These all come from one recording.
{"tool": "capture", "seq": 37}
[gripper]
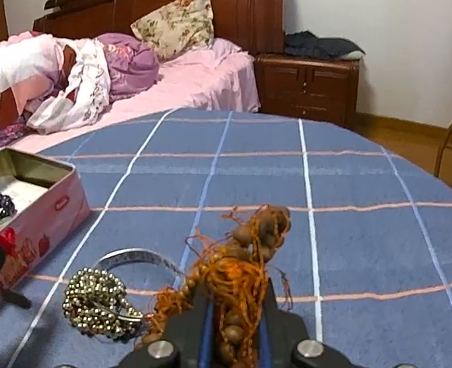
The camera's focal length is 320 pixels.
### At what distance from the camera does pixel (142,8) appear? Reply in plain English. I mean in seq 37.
Around 1.75 m.

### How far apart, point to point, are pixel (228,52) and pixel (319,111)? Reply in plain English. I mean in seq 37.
About 0.56 m.

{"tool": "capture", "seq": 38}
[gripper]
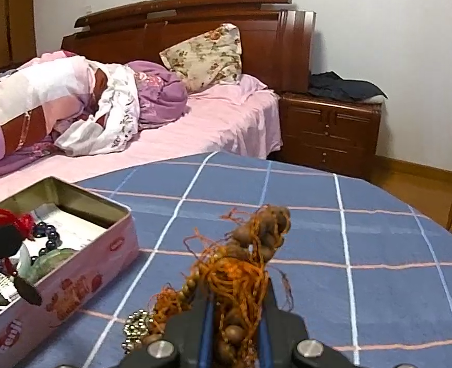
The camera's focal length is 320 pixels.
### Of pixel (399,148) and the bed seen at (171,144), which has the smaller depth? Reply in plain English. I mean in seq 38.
Closer: the bed seen at (171,144)

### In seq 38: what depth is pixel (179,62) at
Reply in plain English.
Somewhere near 1.70 m.

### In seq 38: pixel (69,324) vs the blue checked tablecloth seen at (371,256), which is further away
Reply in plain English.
It would be the blue checked tablecloth seen at (371,256).

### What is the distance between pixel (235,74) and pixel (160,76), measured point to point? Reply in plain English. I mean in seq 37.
About 0.33 m.

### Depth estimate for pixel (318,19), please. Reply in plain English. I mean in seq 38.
About 1.71 m from the camera.

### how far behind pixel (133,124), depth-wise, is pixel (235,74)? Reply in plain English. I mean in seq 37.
I'd say 0.95 m.

